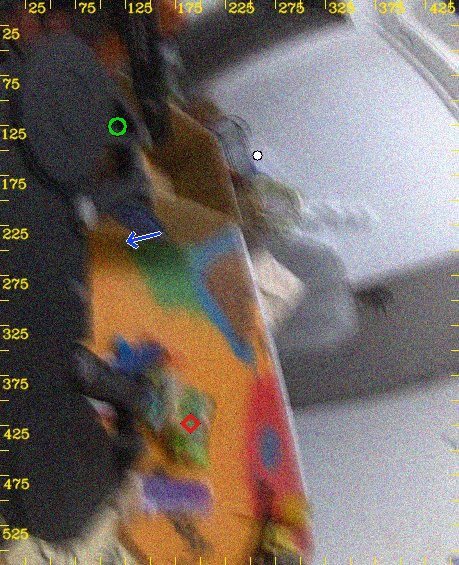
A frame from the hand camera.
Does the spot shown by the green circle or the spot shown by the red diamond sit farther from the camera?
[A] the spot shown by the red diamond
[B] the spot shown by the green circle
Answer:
A
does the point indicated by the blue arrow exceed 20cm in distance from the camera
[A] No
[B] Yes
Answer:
B
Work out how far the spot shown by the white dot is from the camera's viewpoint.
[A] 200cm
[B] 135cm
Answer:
A
